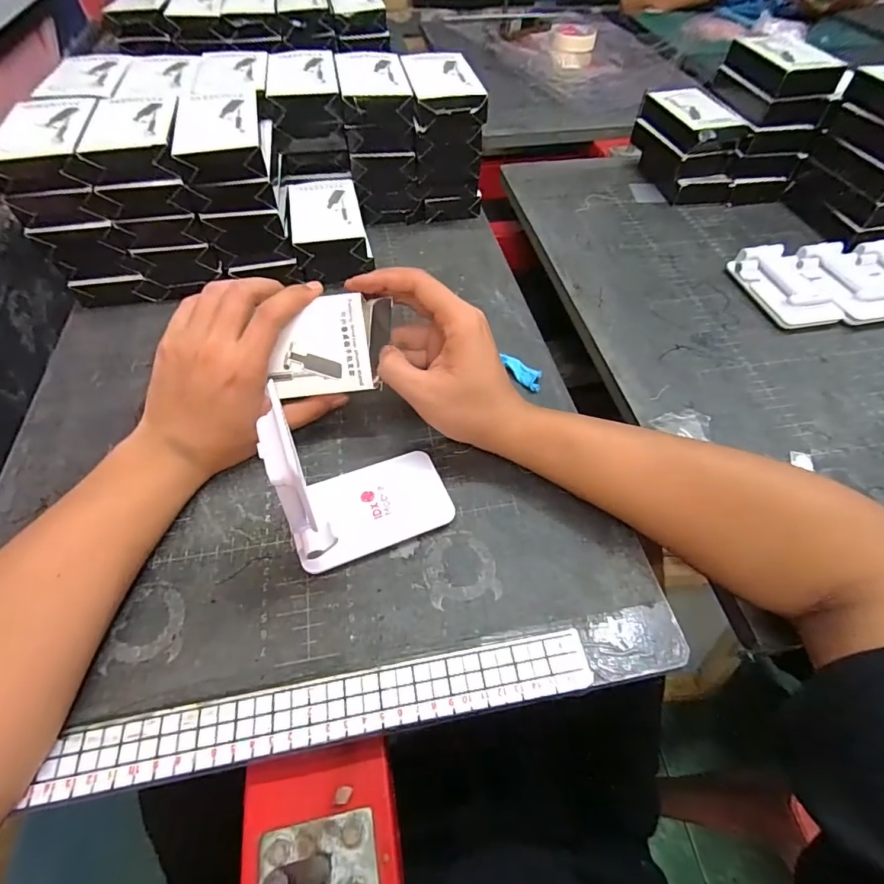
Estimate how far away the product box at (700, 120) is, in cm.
58.4
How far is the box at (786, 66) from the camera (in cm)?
54.3
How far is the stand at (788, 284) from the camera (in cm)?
48.5
